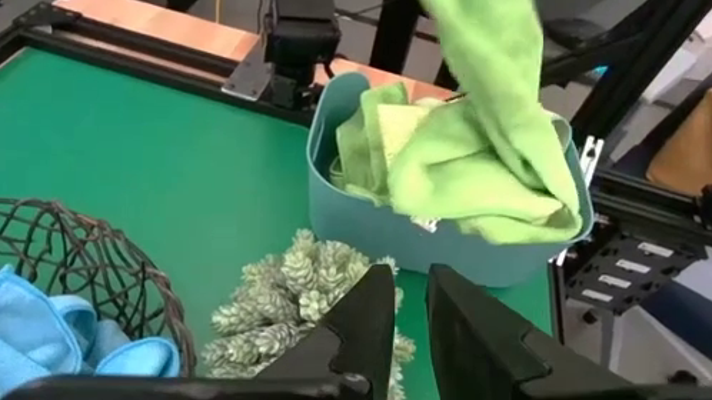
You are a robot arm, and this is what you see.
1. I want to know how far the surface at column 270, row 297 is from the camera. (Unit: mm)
314 millimetres.
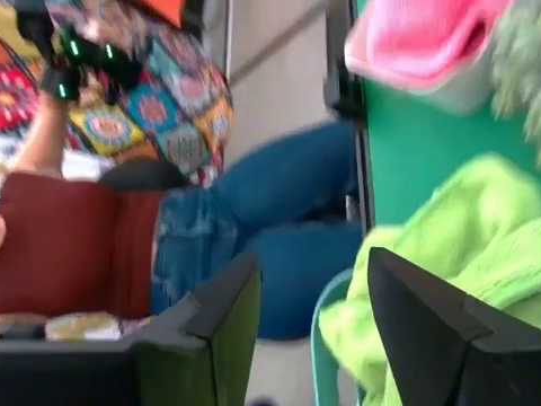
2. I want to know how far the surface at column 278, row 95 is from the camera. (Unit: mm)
2153 millimetres.
